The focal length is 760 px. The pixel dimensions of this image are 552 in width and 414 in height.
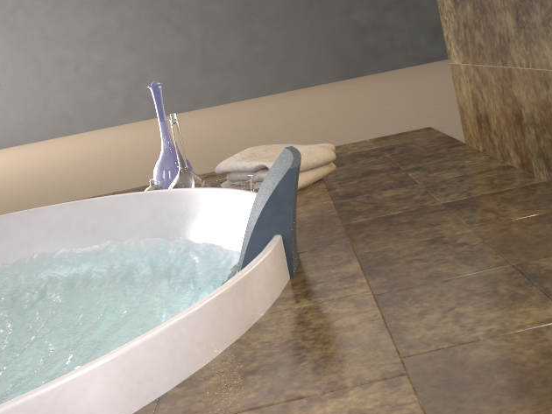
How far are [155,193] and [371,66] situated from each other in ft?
24.6

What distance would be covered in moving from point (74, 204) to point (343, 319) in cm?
147

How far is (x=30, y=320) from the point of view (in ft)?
5.95

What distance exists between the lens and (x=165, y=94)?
9.54 meters

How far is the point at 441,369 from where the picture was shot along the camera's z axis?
1.31 m

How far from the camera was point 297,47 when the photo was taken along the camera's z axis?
9437mm

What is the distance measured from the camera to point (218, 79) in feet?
31.2

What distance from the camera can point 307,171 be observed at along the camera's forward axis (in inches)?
96.1

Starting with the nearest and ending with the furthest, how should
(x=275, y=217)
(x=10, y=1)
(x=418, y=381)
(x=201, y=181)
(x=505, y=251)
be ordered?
(x=418, y=381) < (x=275, y=217) < (x=505, y=251) < (x=201, y=181) < (x=10, y=1)

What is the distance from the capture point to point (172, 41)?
940 centimetres

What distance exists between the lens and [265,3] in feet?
30.6

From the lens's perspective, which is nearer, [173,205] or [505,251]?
[505,251]

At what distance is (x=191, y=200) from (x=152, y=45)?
754cm

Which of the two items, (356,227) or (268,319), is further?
(356,227)

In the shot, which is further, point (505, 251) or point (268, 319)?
point (505, 251)

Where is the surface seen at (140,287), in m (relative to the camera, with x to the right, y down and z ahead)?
(-0.31, 0.18, 1.85)

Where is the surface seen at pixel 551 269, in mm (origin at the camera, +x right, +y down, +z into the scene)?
(577, 128, 1626)

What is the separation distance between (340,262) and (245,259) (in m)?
0.19

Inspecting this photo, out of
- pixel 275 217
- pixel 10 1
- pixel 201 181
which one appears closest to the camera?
pixel 275 217

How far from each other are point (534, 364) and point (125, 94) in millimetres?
8741

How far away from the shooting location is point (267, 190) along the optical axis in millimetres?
1710

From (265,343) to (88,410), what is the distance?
29 centimetres

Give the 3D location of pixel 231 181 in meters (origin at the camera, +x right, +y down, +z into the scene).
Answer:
(-0.14, -0.08, 2.41)
